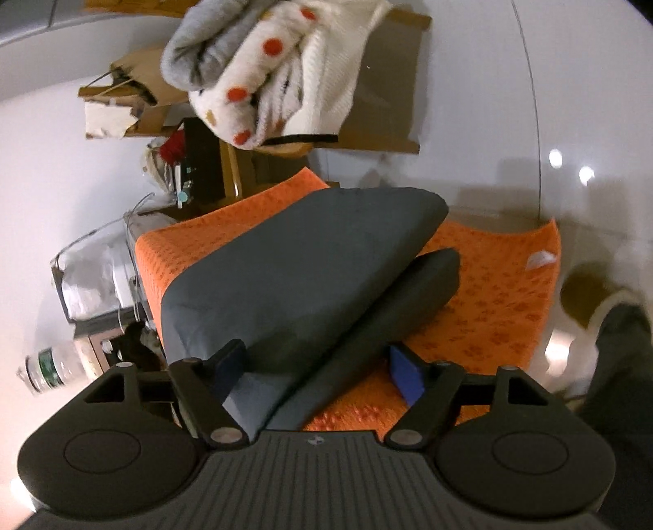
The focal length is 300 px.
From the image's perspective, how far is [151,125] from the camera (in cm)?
93.8

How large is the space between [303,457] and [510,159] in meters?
0.839

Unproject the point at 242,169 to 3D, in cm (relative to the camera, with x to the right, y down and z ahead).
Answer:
(-26.1, -30.0, 90.3)

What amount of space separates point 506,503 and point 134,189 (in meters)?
1.416

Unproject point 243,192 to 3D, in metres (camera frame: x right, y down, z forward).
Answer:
(-0.258, -0.226, 0.914)

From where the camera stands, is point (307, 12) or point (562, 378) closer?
point (307, 12)

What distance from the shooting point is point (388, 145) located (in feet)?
2.609

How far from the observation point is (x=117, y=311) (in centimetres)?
109.9

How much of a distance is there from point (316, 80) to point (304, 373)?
564 millimetres

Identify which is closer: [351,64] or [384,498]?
[384,498]

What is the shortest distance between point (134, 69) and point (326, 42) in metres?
0.586

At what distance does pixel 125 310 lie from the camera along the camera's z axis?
1065 millimetres

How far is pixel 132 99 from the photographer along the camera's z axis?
0.740 meters

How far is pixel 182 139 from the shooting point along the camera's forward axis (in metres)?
0.920

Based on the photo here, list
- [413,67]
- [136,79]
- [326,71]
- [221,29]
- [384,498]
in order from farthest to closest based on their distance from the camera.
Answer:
1. [413,67]
2. [136,79]
3. [326,71]
4. [221,29]
5. [384,498]

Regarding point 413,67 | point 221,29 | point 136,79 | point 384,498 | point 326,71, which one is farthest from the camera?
point 413,67

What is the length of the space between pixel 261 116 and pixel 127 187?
2.913 feet

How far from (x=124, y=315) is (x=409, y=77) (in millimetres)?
1359

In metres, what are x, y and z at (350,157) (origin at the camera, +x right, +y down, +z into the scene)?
(0.090, -0.407, 1.114)

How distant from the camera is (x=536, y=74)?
512 millimetres

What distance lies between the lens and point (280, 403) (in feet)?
0.401

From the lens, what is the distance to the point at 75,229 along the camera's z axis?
0.965 metres

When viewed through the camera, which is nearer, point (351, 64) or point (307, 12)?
point (307, 12)
